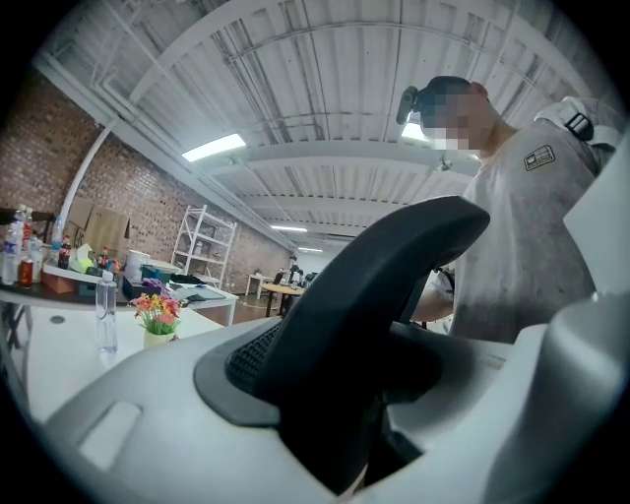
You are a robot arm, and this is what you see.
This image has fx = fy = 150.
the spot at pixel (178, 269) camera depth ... 2.1 m
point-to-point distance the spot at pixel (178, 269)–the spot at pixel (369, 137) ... 3.8 m
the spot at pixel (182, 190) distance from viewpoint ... 2.3 m
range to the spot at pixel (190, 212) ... 2.6 m
